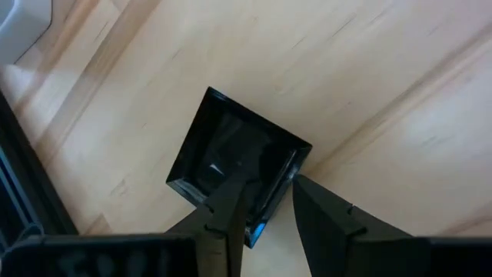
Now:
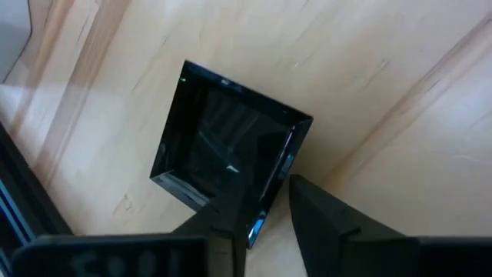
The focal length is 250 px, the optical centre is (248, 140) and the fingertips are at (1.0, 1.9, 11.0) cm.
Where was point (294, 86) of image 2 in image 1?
[280, 107]
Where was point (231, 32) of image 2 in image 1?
[235, 57]
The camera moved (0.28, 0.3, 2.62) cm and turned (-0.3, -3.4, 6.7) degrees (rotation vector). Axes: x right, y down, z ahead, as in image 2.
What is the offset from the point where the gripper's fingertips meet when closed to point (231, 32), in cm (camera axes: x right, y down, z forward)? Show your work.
Same point in image 1: (235, 57)
Lens distortion: small
Corrected for the turn = (235, 57) rotated by (0.3, 3.4, -6.7) degrees = (240, 57)
Disparity in y = 57 - 32 = 25 px
Pixels from centre = 57 - 140 = -83 px
Depth = (focal length * move down - pixels from centre * move ahead) / disparity = (250 * 0.3 - (-83) * 2.62) / 25 = (75 - (-217.46)) / 25 = 292.46 / 25 = 11.7 cm
Right of the camera = (x - centre x) * depth / focal length = (231 - 248) * 11.7 / 250 = -0.8 cm
Down from the camera = (y - centre y) * depth / focal length = (32 - 140) * 11.7 / 250 = -5.1 cm
From the fingertips = (right, down, depth) - fingertips = (-0.8, -5.1, 11.7) - (1.0, 1.9, 11.0) = (-1.8, -7.0, 0.7) cm
Is that point where the fingertips would close? no
